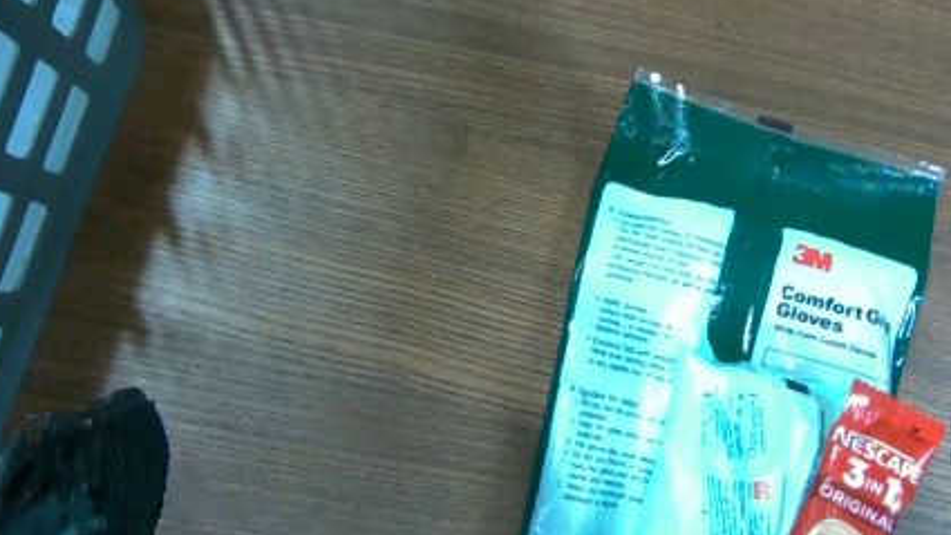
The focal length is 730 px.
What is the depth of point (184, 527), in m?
0.247
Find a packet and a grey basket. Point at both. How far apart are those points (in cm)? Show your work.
Packet: pixel (884, 437), depth ≈ 23.3 cm
Grey basket: pixel (1, 27), depth ≈ 17.6 cm
Offset in the image plane ≈ 26.9 cm
Depth offset = 23.3 − 17.6 = 5.7 cm
Straight-line distance = √(offset in the image plane² + depth offset²) = √(26.9² + 5.7²) = 27.5 cm
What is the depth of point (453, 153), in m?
0.290
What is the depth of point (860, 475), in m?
0.230
